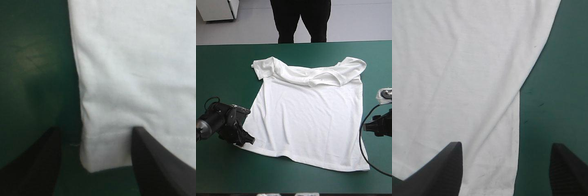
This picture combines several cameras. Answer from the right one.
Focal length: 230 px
Up or down in my own frame, to aim at the T-shirt at column 491, row 183?
Answer:
down
If you want to line up with the T-shirt at column 491, row 183, is it a left or a right move?
Answer:
left
How far should the end effector advance along its axis to be level with the T-shirt at column 491, row 183 (centimetres)? Leave out the unit.
Answer:
13.9
